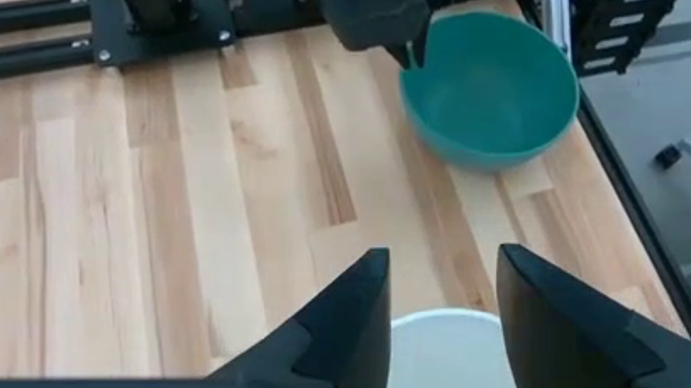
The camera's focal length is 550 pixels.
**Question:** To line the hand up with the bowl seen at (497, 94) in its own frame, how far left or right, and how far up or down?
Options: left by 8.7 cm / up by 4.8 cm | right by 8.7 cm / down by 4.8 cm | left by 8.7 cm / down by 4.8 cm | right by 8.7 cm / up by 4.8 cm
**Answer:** right by 8.7 cm / down by 4.8 cm

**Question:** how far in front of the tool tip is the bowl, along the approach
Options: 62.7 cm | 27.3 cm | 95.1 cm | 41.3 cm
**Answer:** 41.3 cm

